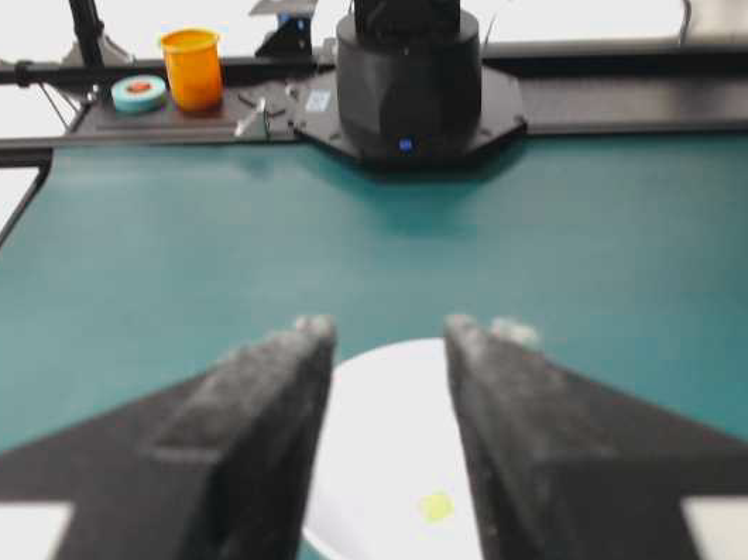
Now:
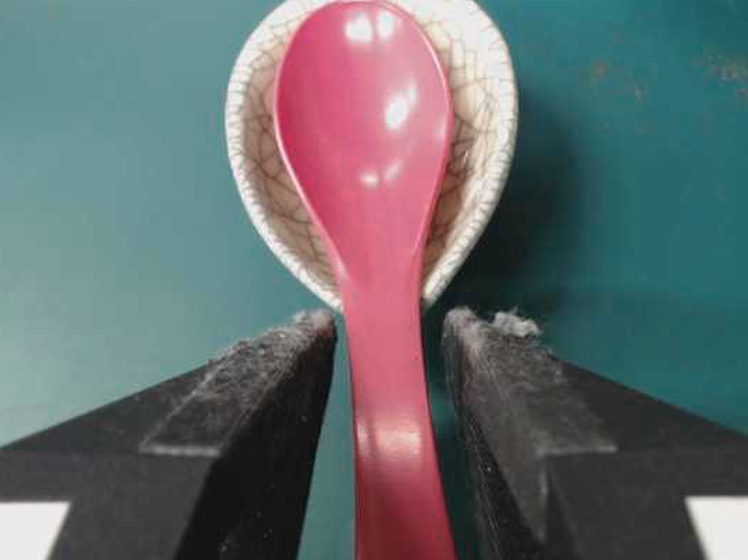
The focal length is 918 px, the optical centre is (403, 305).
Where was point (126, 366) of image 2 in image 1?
out of view
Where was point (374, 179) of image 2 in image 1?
out of view
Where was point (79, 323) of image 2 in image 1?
out of view
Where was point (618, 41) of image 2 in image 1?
out of view
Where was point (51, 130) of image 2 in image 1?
out of view
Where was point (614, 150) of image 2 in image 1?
out of view
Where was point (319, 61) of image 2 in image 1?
out of view
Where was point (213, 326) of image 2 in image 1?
out of view
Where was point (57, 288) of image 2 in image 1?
out of view
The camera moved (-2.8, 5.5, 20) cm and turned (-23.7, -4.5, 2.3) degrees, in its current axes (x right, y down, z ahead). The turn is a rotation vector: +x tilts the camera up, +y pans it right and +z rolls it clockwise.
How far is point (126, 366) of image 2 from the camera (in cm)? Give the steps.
In image 1: out of view, so can't triangulate
Depth ≈ 20.1 cm
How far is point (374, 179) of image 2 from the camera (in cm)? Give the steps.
In image 1: out of view, so can't triangulate
Depth ≈ 19.0 cm
